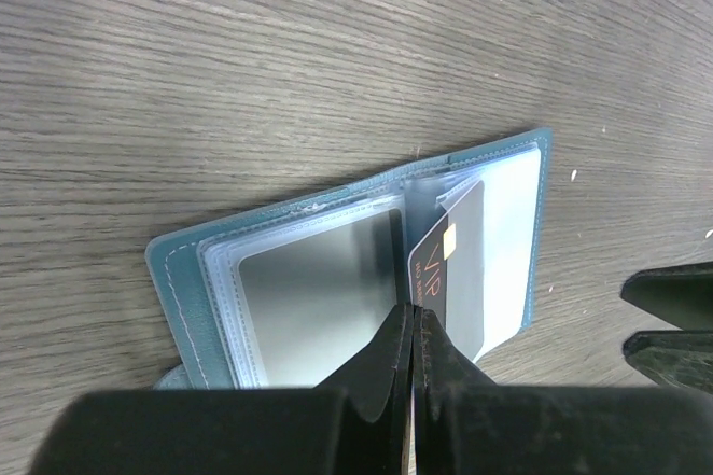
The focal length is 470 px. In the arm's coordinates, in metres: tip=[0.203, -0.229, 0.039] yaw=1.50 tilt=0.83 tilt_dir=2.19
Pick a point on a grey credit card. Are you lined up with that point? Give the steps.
Grey credit card: pixel (446, 255)
Where the gripper would land if lowered straight down: (371, 294)
Gap right in the picture ~ 0.023 m
Gap up in the picture ~ 0.013 m
Picture right, in the arm's axes = (cos(yaw), sin(yaw)) = (cos(1.50), sin(1.50)) = (0.071, 0.997)
Picture up, in the arm's axes = (-sin(yaw), cos(yaw)) = (-0.997, 0.071)
Move = gap right * picture right + gap up * picture up = 0.023 * (0.071, 0.997) + 0.013 * (-0.997, 0.071) = (-0.011, 0.024) m
Target = tip + move = (0.203, -0.229) + (-0.011, 0.024) = (0.192, -0.205) m
Length of the move = sqrt((-0.011)**2 + 0.024**2) = 0.026 m
Lined up (within 0.02 m)? 0.026 >= 0.02, so no
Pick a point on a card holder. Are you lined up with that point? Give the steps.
Card holder: pixel (280, 279)
Where the gripper would land if lowered straight down: (371, 294)
Gap right in the picture ~ -0.032 m
Gap up in the picture ~ 0.015 m
Picture right, in the arm's axes = (cos(yaw), sin(yaw)) = (cos(1.50), sin(1.50)) = (0.071, 0.997)
Picture up, in the arm's axes = (-sin(yaw), cos(yaw)) = (-0.997, 0.071)
Move = gap right * picture right + gap up * picture up = -0.032 * (0.071, 0.997) + 0.015 * (-0.997, 0.071) = (-0.017, -0.031) m
Target = tip + move = (0.203, -0.229) + (-0.017, -0.031) = (0.186, -0.260) m
Length of the move = sqrt((-0.017)**2 + (-0.031)**2) = 0.035 m
Lined up (within 0.02 m)? 0.035 >= 0.02, so no
